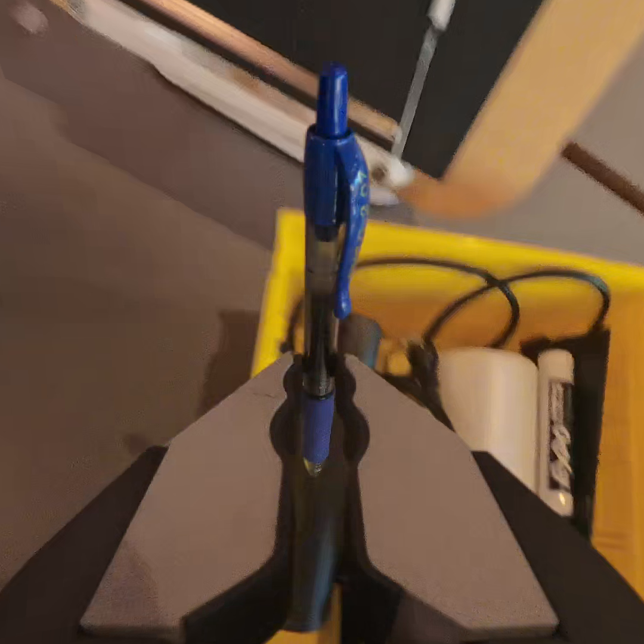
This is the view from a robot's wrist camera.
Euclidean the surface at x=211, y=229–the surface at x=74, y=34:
18.8 cm.
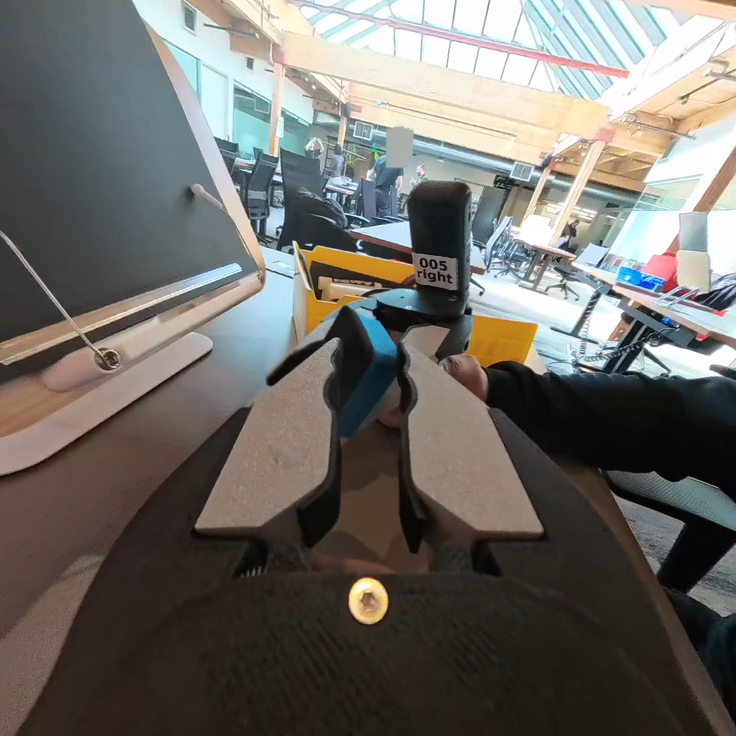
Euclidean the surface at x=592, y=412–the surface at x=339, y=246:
194.5 cm.
